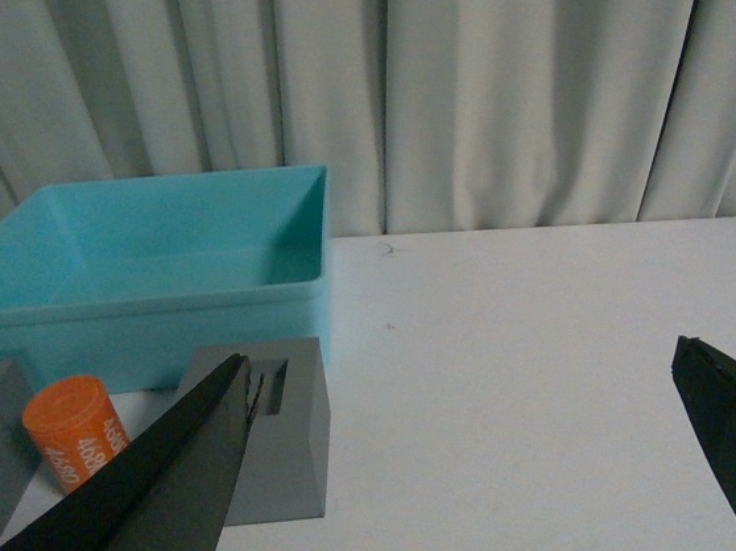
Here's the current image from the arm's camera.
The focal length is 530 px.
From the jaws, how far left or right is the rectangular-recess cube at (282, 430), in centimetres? left 7.7 cm
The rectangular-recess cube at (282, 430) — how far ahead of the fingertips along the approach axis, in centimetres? 13.6 cm
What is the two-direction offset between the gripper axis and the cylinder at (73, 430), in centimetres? left 21.0 cm, down 19.3 cm
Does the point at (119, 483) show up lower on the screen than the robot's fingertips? yes
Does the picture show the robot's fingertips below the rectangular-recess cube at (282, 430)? no
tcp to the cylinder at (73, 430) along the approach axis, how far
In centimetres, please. 14.4 cm
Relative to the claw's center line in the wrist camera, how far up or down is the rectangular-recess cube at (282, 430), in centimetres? down 18.3 cm
